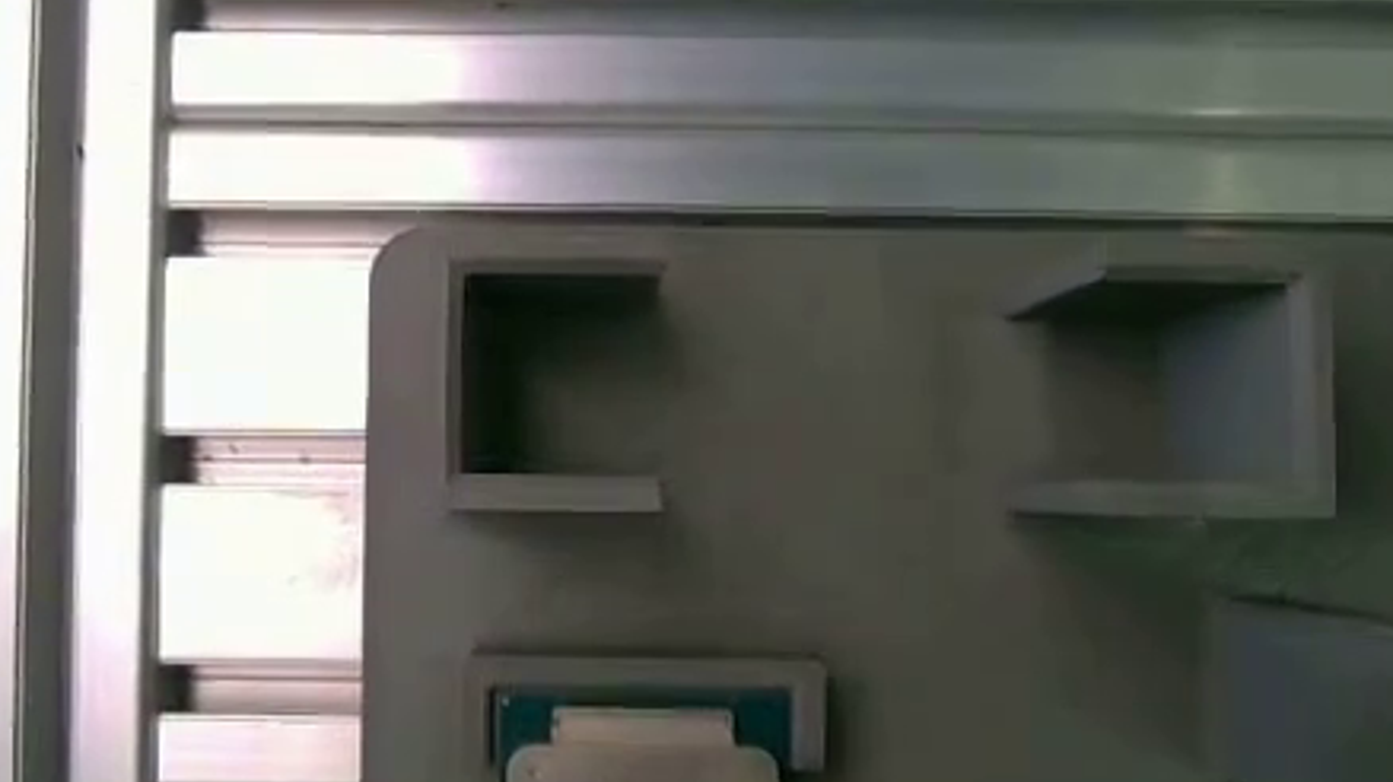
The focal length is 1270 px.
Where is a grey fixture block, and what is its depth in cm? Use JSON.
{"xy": [1191, 398], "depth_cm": 20.3}
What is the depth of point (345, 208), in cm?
22.1
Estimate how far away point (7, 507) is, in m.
0.22
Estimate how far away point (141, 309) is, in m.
0.22
